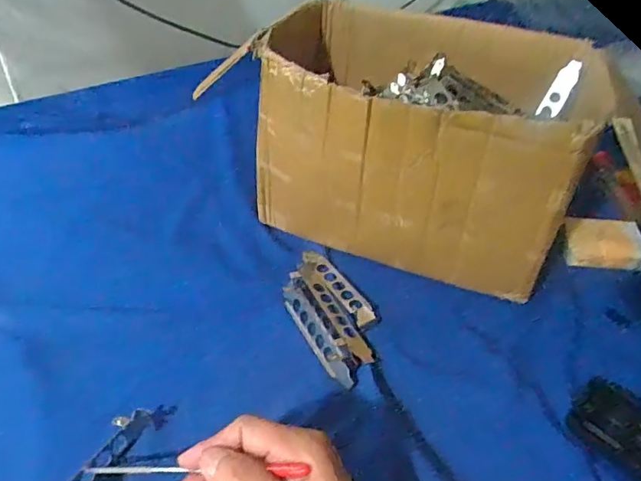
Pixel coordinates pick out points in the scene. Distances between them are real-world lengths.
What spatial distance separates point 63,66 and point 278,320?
0.813m

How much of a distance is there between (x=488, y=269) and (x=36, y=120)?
0.628 meters

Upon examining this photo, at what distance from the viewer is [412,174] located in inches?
17.92

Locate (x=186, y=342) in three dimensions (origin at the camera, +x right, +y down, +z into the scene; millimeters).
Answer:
(-122, 93, 488)

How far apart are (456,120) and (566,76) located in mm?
192

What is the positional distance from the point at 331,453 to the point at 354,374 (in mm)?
129

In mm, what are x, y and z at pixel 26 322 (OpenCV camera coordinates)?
(-271, 76, 494)

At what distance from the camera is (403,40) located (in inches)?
23.35

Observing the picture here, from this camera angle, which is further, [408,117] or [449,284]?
[449,284]

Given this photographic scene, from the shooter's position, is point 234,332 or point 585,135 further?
point 234,332

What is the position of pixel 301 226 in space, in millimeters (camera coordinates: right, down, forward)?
(-20, -15, 558)

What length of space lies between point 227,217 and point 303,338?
17.9cm

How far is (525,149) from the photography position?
0.413 m

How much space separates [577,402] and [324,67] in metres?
0.437

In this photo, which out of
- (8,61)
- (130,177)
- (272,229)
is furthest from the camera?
(8,61)

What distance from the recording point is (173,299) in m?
0.519

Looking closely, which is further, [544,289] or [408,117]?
[544,289]

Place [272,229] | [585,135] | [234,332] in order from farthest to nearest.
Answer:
1. [272,229]
2. [234,332]
3. [585,135]

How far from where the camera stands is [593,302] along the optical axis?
20.97 inches

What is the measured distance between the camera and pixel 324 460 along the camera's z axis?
0.300 metres

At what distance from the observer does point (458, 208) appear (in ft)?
1.543

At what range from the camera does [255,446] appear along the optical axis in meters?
0.312

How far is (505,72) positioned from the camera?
0.557 m
